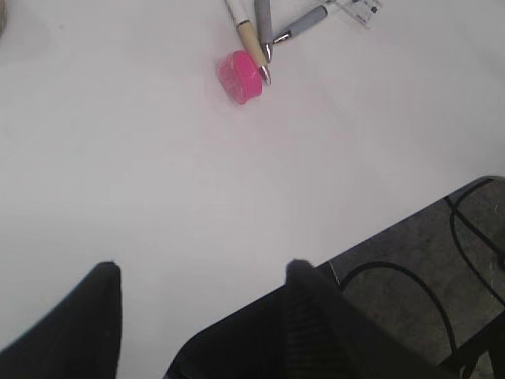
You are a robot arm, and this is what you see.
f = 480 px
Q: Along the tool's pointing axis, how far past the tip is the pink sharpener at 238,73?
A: Roughly 261 mm ahead of the tips.
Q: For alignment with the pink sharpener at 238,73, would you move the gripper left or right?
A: Right, I think.
